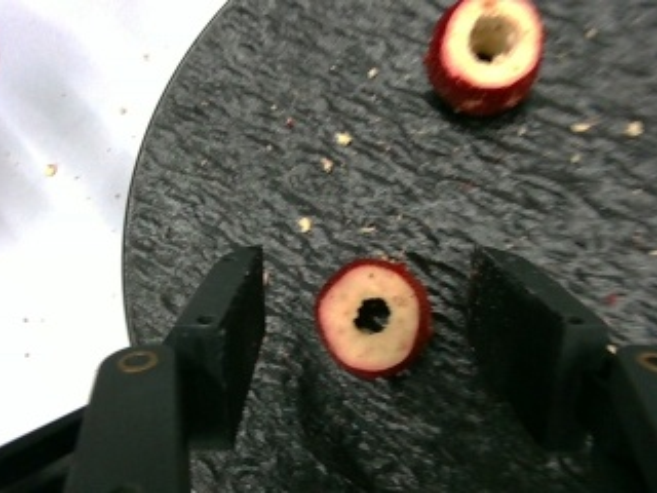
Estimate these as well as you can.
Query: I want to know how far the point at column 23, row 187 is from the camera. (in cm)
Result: Approximately 19.0 cm.
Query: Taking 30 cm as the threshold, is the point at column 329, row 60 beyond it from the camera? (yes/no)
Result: no
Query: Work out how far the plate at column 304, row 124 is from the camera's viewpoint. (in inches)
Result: Roughly 5.7 in.
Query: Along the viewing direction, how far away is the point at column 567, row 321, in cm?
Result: Somewhere near 6.8 cm.
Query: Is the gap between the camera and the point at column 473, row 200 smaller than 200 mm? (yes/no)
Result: yes
